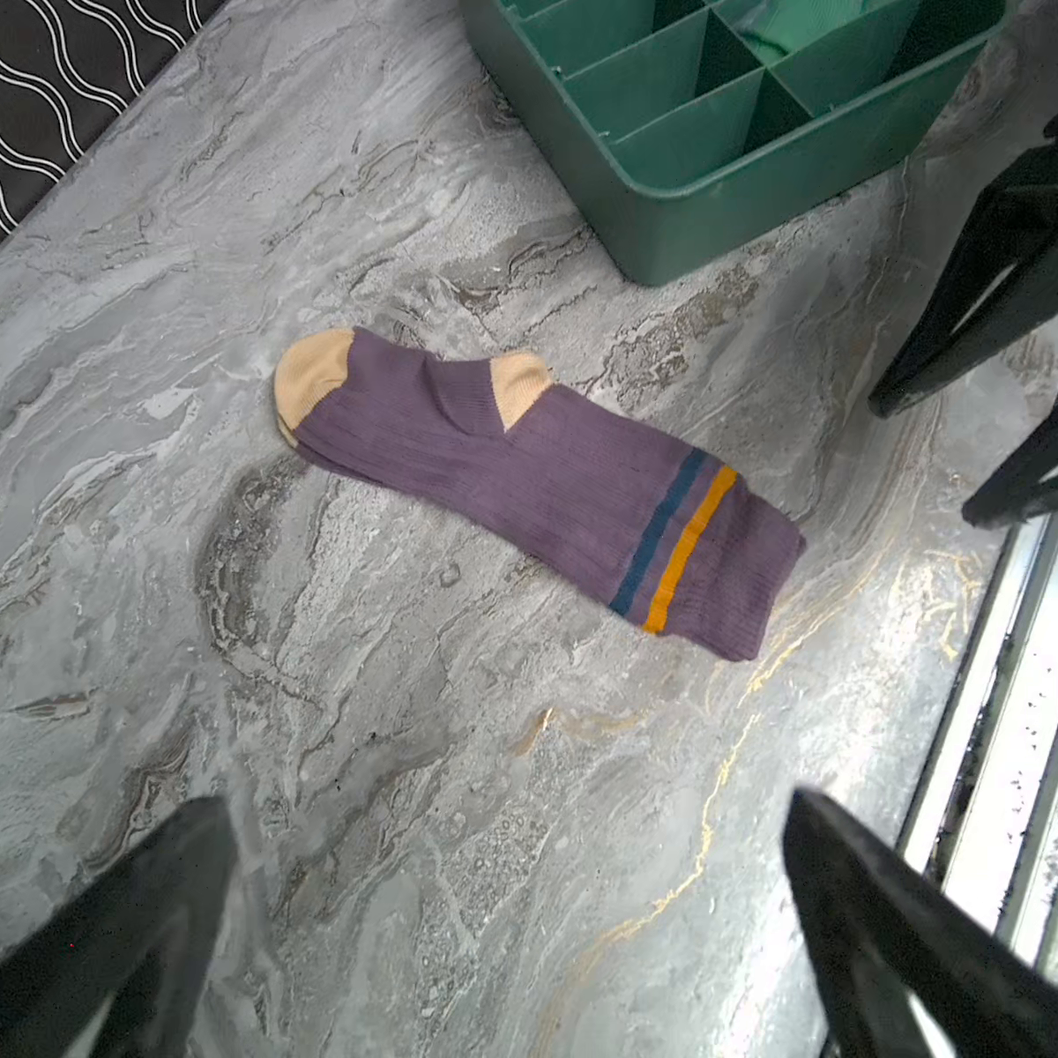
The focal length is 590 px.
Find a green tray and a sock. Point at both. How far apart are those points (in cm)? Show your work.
Green tray: at (704, 119), depth ≈ 35.8 cm
Sock: at (592, 490), depth ≈ 34.1 cm
Difference in the image plane ≈ 22.0 cm
Depth difference = 35.8 - 34.1 = 1.7 cm
Straight-line distance = √(difference in the image plane² + depth difference²) = √(22.0² + 1.7²) = 22.1 cm
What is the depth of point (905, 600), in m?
0.306
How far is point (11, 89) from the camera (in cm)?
47.7
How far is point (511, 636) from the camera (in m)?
0.329
